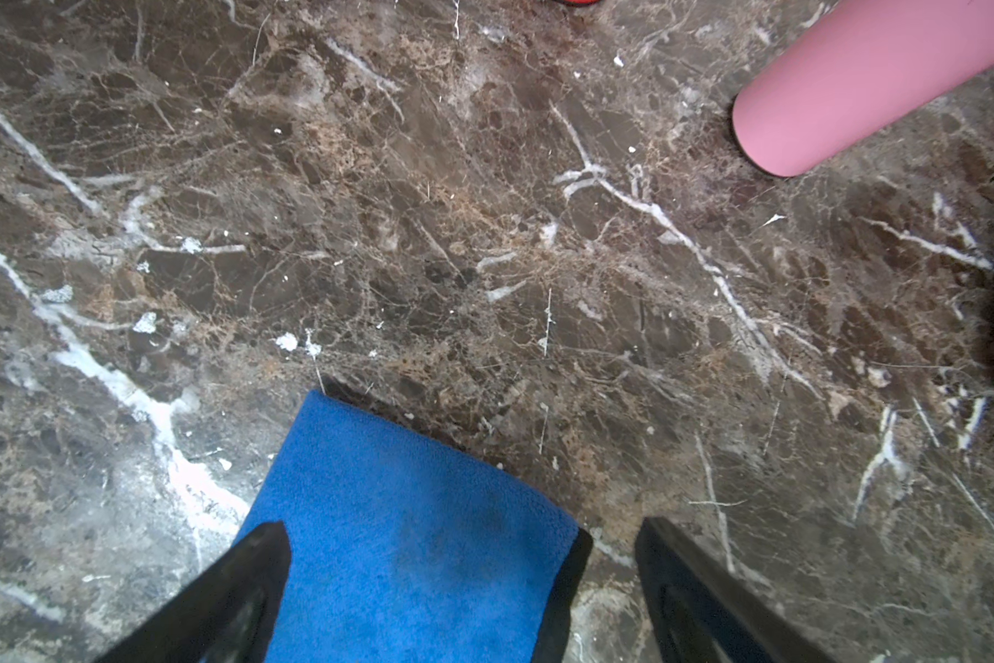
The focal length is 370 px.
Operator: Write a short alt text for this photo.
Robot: A gripper reaches over a veined brown stone-look surface, with a cloth between its fingers and a smooth rounded object nearby.
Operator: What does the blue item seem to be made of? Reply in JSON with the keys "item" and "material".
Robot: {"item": "blue item", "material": "soft fabric"}
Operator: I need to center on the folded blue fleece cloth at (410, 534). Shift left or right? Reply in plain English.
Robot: The lateral correction needed for the folded blue fleece cloth at (410, 534) is to the left.
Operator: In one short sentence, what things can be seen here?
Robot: A blue cloth, a pink cylindrical object, a sliver of something red at the top edge, and two dark gripper fingers are in view.
